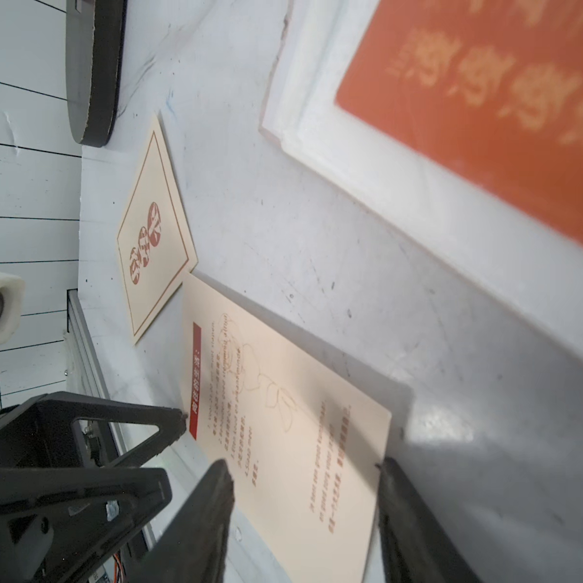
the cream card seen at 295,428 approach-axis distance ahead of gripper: 2.7 cm
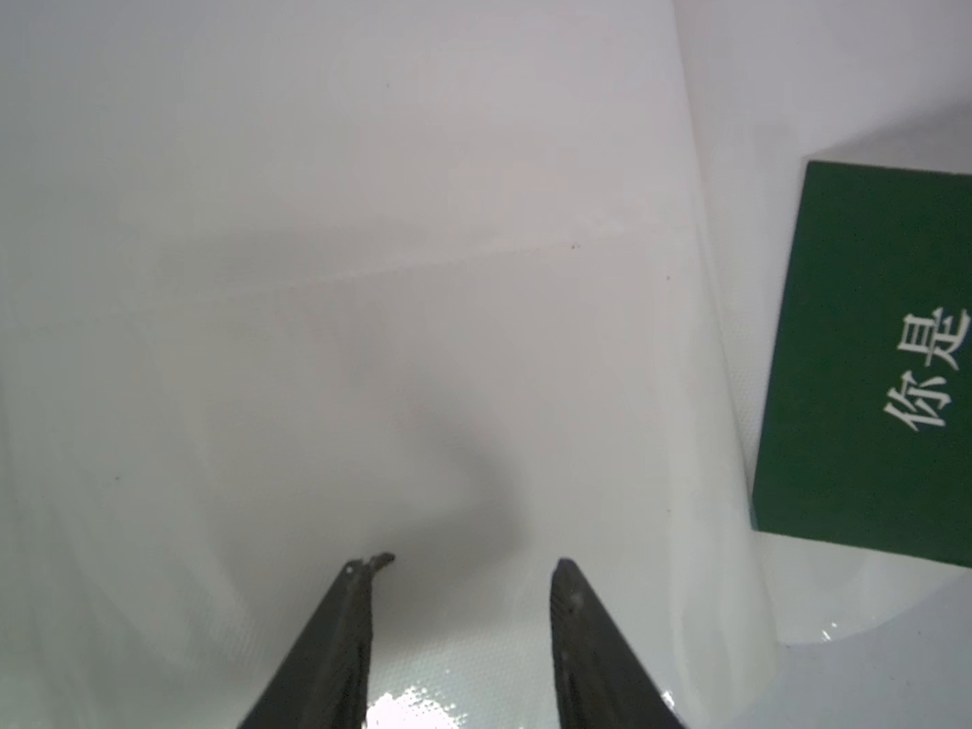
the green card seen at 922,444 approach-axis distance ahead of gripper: 3.9 cm
